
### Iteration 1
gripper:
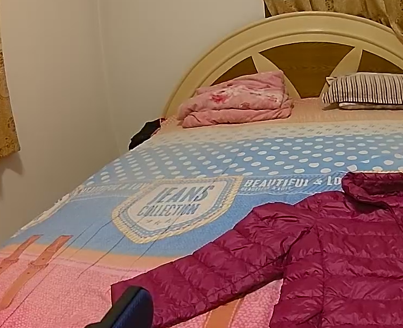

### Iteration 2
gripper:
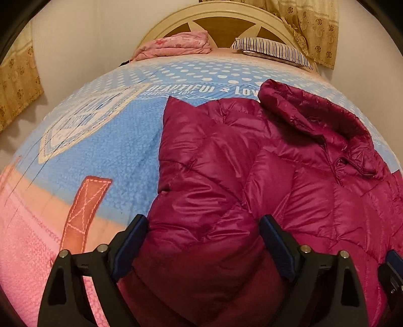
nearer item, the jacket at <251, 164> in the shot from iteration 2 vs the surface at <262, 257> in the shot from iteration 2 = surface at <262, 257> in the shot from iteration 2
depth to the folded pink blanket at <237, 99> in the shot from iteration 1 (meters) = 1.62
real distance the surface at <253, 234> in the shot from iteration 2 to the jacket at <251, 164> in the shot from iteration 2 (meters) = 0.06
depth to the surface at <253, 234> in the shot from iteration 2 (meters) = 0.09
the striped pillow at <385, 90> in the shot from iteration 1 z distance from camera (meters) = 1.44
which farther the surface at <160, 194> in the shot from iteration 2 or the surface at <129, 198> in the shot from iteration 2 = surface at <129, 198> in the shot from iteration 2
